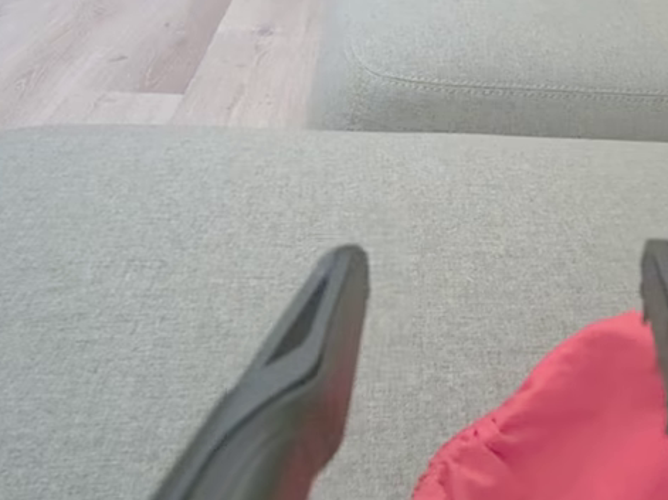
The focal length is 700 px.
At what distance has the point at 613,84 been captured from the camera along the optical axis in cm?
59.2

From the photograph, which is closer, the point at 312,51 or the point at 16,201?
the point at 16,201

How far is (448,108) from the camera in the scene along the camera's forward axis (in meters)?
0.597

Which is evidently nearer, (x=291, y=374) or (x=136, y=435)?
(x=291, y=374)

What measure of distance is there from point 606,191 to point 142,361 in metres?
0.250

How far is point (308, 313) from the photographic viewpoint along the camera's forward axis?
97 millimetres

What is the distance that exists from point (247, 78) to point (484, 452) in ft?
4.165

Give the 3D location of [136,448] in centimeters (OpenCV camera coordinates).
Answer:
(-6.3, 6.5, 25.3)

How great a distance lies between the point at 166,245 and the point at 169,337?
0.064 metres

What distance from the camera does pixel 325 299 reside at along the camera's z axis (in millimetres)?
96

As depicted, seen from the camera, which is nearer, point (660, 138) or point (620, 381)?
point (620, 381)

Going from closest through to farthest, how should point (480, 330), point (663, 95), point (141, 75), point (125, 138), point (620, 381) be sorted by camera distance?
point (620, 381) → point (480, 330) → point (125, 138) → point (663, 95) → point (141, 75)

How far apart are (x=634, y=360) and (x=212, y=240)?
0.686ft

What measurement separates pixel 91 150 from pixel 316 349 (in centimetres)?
37.5

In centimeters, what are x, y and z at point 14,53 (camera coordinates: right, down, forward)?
(-59.2, -37.7, 144.7)

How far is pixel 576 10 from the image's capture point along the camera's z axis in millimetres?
666

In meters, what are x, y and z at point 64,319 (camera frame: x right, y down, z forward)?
(-0.104, 0.027, 0.308)

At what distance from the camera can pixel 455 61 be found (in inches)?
23.92

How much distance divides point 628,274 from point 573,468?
13.5 centimetres

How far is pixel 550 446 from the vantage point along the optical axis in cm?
20.0

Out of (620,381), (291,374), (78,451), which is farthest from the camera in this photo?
(78,451)

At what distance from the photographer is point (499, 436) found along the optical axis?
0.646ft

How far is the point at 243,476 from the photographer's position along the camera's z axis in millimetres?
75
